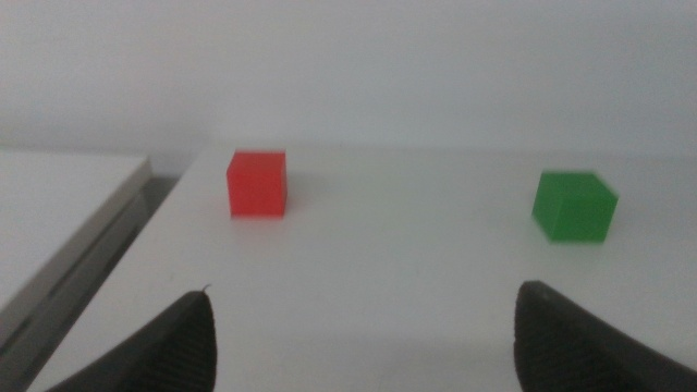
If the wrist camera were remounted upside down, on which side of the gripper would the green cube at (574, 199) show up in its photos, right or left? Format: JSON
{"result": "left"}
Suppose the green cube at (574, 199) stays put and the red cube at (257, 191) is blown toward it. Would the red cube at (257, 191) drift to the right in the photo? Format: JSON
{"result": "yes"}
